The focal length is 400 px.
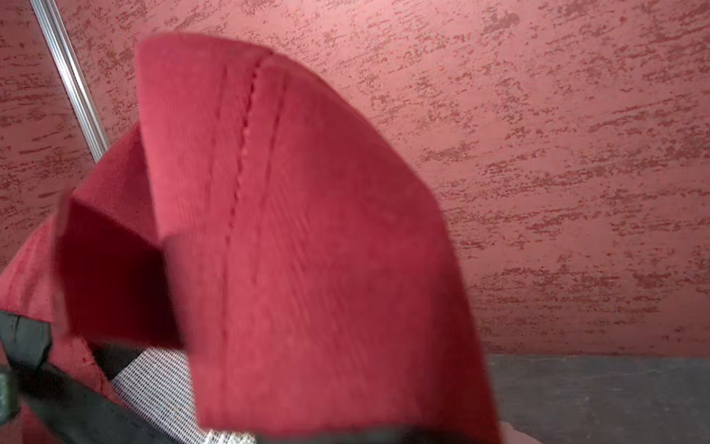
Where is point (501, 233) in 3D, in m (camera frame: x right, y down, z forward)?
(0.208, 0.014, 0.618)

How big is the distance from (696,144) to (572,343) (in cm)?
29.3

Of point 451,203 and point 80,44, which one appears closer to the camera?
point 451,203

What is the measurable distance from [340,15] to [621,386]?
0.60 meters

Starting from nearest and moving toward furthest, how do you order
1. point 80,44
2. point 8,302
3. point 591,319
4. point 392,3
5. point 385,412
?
point 385,412 → point 8,302 → point 392,3 → point 591,319 → point 80,44

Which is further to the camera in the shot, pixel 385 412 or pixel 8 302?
pixel 8 302

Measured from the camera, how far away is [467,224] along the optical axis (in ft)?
2.07

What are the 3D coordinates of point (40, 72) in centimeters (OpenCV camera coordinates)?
(-66.6, -29.5, 75.3)

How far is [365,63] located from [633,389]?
0.54 m

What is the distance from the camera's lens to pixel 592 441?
521 mm

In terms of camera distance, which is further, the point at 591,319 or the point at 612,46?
the point at 591,319

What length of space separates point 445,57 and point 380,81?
9.3cm

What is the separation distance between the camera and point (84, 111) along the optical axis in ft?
2.68

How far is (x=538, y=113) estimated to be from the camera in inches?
21.40

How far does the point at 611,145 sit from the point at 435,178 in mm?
214

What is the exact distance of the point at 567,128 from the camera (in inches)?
21.30

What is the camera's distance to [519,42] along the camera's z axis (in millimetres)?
521

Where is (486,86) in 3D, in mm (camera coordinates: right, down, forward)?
(170, -168, 550)

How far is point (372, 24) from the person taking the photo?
56.6 centimetres

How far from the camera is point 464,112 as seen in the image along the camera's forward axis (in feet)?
1.87

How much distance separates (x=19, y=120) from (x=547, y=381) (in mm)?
1022

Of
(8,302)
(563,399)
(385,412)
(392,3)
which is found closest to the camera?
(385,412)

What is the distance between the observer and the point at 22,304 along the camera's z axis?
0.532 ft
